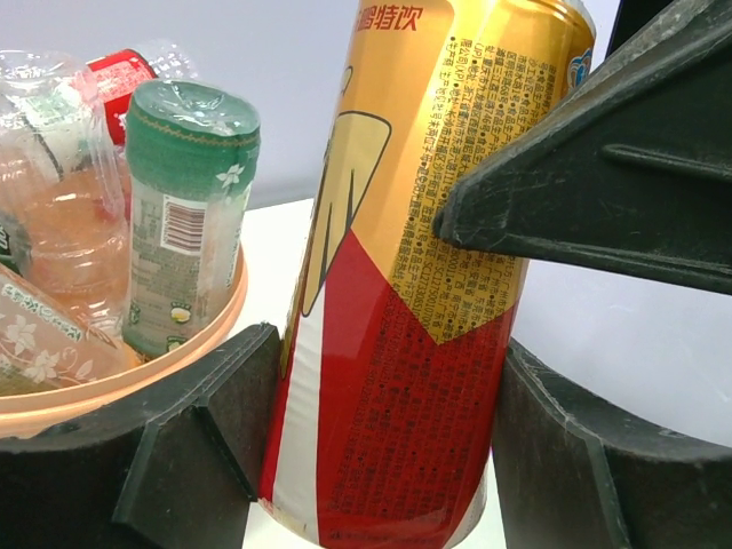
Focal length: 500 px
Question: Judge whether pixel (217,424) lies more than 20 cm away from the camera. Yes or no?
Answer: No.

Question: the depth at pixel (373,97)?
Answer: Around 10.5 cm.

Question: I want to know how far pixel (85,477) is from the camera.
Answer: Around 5.8 cm.

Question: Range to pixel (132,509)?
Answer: Around 6.8 cm.

